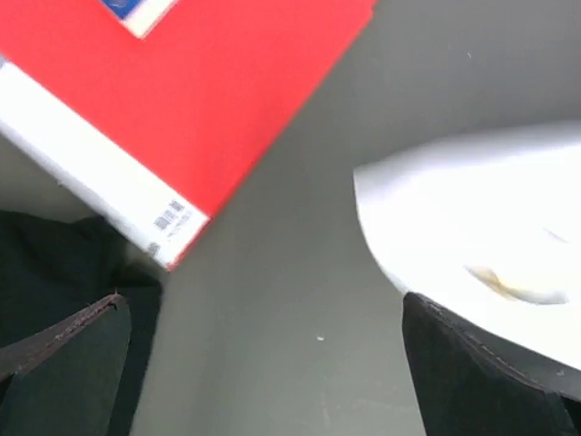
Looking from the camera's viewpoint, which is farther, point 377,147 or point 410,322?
point 377,147

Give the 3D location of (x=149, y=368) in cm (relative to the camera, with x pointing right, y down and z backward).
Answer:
(-10.8, 11.5, -34.9)

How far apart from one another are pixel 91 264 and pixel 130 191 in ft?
0.205

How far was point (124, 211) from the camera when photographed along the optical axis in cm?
33.4

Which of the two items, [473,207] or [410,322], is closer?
[410,322]

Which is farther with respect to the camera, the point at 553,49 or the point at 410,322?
the point at 553,49

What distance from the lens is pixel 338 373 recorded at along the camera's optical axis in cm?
34.5

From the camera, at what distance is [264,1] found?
0.343 meters

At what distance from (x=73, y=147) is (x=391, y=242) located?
23.9 cm

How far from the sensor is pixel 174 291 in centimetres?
34.8

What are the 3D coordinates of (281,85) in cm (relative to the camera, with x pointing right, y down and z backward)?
(-0.7, -9.4, -34.3)

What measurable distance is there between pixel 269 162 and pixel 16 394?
0.914 ft

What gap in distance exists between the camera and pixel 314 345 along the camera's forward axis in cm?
34.5

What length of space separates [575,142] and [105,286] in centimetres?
32.7

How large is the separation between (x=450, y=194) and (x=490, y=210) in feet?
0.092

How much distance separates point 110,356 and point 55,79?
0.929 ft

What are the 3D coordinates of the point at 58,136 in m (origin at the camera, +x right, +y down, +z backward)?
(-0.169, -0.060, -0.337)

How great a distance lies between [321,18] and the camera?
0.343 meters

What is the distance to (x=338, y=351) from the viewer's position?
0.345 meters

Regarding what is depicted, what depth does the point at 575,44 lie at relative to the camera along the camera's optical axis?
0.338m

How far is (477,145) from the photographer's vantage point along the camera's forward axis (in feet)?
1.110
